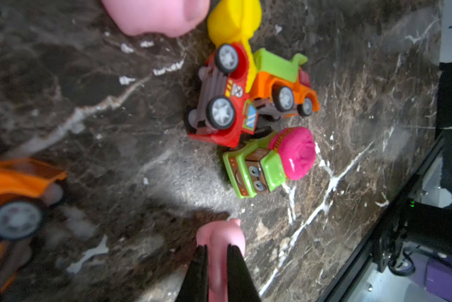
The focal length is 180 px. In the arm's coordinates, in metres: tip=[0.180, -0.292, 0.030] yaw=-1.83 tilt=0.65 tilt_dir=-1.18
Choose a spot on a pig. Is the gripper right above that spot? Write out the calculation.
Pig: at (220, 231)
Where the gripper would land: (218, 253)
Offset right in the image ≈ 0.001 m
Offset up in the image ≈ 0.013 m
Image right, in the arm's axes = (cos(yaw), sin(yaw)) = (cos(-1.83), sin(-1.83)) = (-0.256, -0.967)
Image up, in the arm's axes = (-sin(yaw), cos(yaw)) = (0.967, -0.256)
Move = offset right · image right + offset up · image up = 0.001 · (-0.256, -0.967) + 0.013 · (0.967, -0.256) = (0.012, -0.004) m
Goal = tip + move = (0.180, -0.292) + (0.012, -0.004) = (0.192, -0.296) m
Length of the move = √(0.012² + (-0.004)²) = 0.013 m
Lined up (within 0.02 m)? 0.013 < 0.02, so yes
